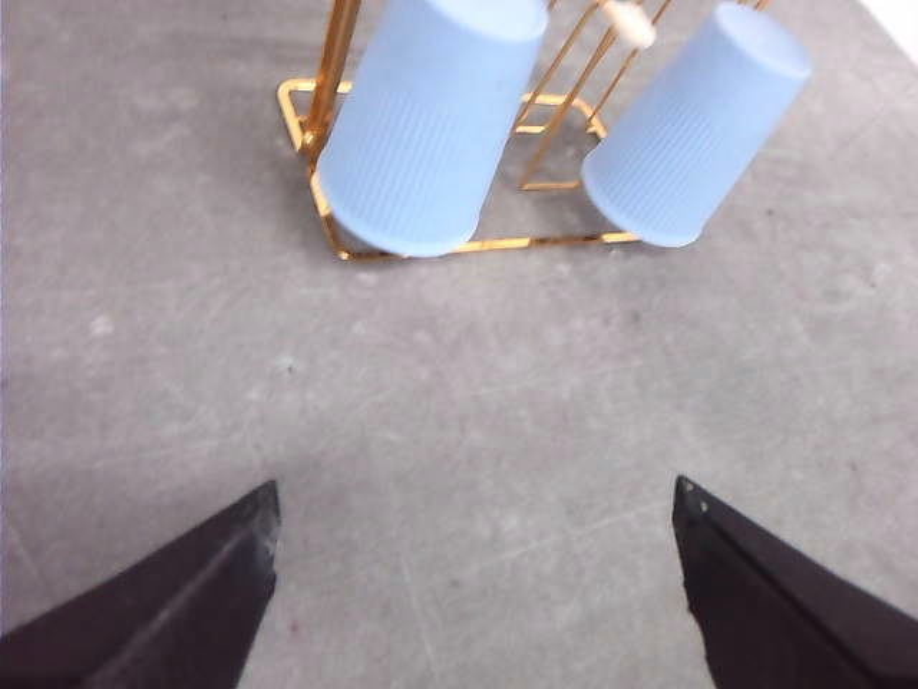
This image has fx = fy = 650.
- What is the distance between the camera and the blue cup located at (677,151)? No need to be exact. Tell me briefly.
- Around 35 cm.
- Test: the blue cup located at (677,151) width greater than 4.7 cm?
- Yes.
